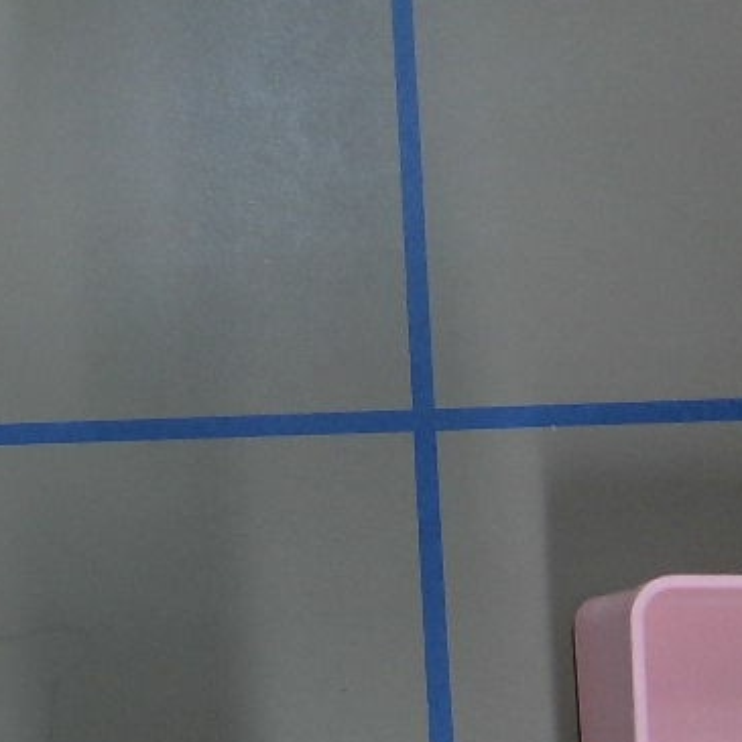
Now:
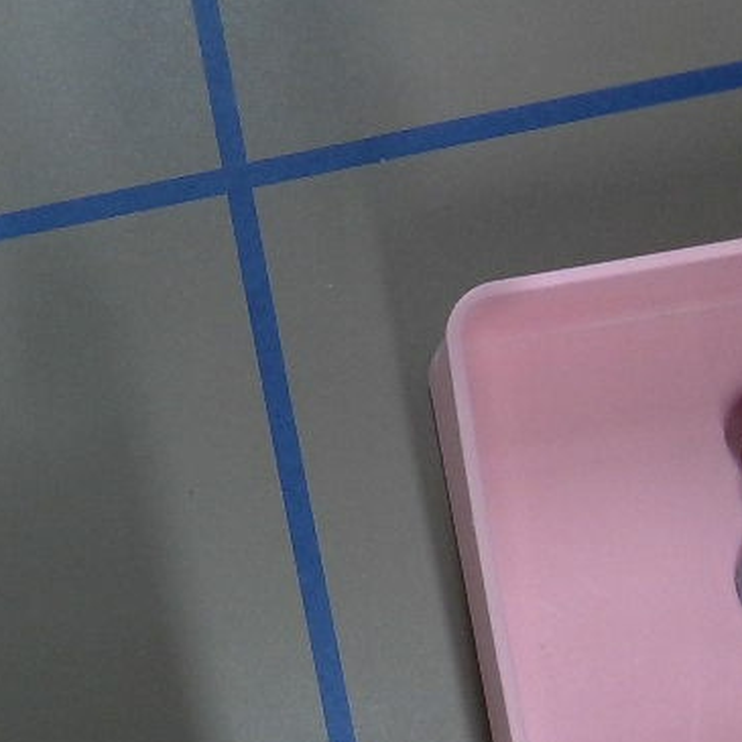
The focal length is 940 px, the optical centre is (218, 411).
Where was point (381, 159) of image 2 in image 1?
[551, 425]
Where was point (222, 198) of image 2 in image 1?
[408, 434]
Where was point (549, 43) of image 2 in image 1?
[709, 351]
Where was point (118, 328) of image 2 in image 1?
[302, 531]
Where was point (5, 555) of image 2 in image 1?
[169, 717]
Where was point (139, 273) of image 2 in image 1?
[327, 486]
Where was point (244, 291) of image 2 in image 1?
[418, 518]
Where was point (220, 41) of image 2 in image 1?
[425, 304]
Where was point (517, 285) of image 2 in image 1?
[693, 580]
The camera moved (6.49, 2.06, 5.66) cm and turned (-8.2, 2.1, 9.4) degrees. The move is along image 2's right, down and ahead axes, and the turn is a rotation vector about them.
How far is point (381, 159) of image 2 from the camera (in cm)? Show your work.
In image 1: (551, 425)
Lens distortion: small
With the camera's turn undone = (551, 425) rotated by (8.2, -2.1, -9.4) degrees = (503, 239)
Disparity in x = 503 − 381 = 122 px
Pixels from centre = 503 − 218 = 285 px
Depth = (focal length × move right − pixels from centre × move ahead) / disparity = (940 × 6.49 − 285 × 5.66) / 122 = (6100.6 − 1613.1) / 122 = 4487.5 / 122 = 36.8 cm
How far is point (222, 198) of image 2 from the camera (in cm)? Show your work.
In image 1: (408, 434)
Lens distortion: small
With the camera's turn undone = (408, 434) rotated by (8.2, -2.1, -9.4) degrees = (364, 271)
Disparity in x = 364 − 222 = 142 px
Pixels from centre = 364 − 218 = 146 px
Depth = (focal length × move right − pixels from centre × move ahead) / disparity = (940 × 6.49 − 146 × 5.66) / 142 = (6100.6 − 826.36) / 142 = 5274.24 / 142 = 37.1 cm
